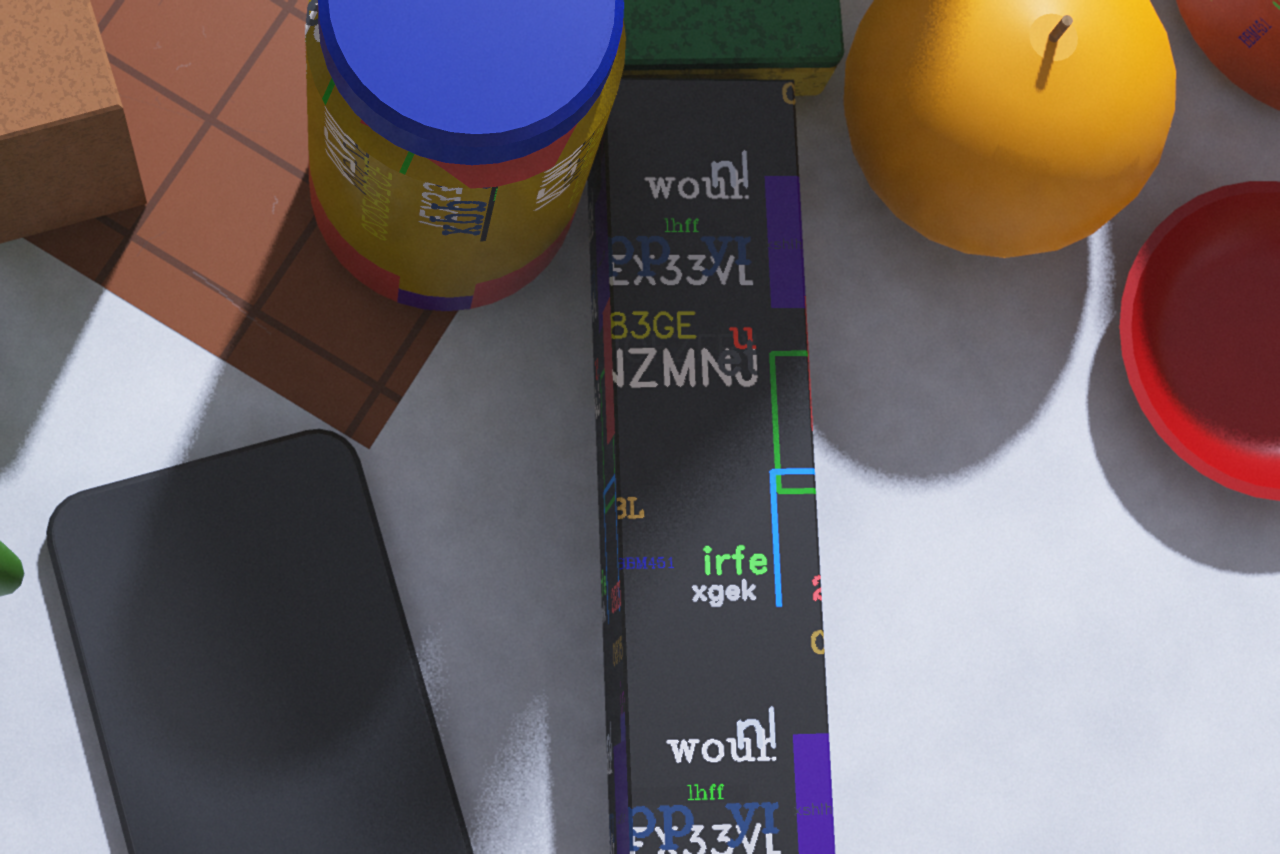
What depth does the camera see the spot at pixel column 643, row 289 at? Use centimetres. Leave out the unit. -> 53.6
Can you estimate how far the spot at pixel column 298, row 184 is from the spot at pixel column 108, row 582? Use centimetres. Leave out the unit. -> 10.9
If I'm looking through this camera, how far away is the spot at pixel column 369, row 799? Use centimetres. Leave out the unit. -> 53.3
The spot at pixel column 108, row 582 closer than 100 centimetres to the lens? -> Yes.
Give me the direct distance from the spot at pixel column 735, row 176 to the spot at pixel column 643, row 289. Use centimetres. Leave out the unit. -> 3.6
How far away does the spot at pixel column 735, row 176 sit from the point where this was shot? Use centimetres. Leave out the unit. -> 54.4
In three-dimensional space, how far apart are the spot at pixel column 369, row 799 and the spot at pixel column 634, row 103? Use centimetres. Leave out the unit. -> 17.4
